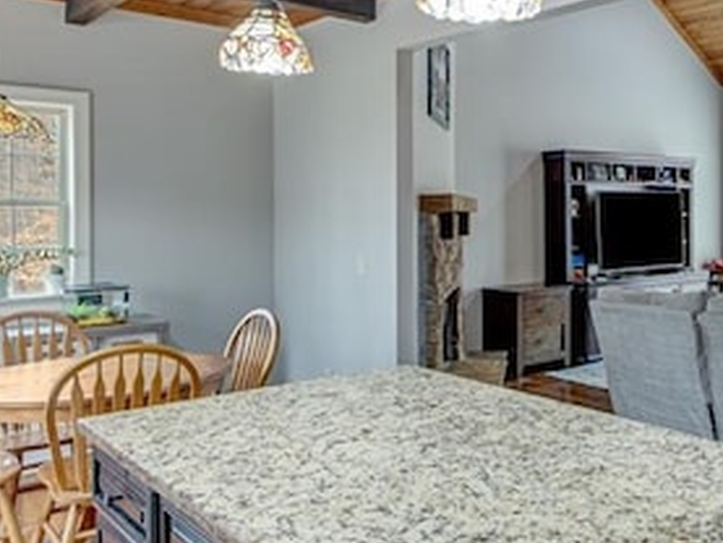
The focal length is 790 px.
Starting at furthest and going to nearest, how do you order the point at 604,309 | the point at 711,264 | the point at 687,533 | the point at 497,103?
the point at 711,264 > the point at 497,103 > the point at 604,309 > the point at 687,533

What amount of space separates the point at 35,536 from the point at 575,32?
573cm

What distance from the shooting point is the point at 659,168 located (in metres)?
7.39

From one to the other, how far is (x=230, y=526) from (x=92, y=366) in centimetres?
198

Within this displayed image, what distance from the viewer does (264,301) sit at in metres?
6.26

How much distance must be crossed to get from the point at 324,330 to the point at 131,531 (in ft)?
12.7

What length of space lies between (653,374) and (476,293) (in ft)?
8.56

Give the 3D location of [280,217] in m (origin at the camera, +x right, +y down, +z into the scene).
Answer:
(-0.56, -0.41, 6.17)

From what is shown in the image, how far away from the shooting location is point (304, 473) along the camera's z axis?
1.65 metres

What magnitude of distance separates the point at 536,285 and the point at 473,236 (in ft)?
2.43

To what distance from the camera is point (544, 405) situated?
2.07 metres

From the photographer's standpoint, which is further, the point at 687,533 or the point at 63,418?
the point at 63,418

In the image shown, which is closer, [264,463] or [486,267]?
[264,463]

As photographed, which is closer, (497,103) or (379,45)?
(379,45)

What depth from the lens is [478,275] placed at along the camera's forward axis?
6.64 m

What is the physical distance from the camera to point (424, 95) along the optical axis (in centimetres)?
596

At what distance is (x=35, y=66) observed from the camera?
5370mm

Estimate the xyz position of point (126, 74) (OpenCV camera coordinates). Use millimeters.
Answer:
(-1493, -1318, 5616)

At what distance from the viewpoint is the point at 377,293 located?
5.24 metres

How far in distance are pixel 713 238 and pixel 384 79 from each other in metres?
5.17

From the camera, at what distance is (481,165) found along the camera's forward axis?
6.58m

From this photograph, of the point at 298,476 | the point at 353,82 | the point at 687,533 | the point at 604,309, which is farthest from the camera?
the point at 353,82

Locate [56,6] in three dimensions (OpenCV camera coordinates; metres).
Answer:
(-1.84, -1.67, 5.38)
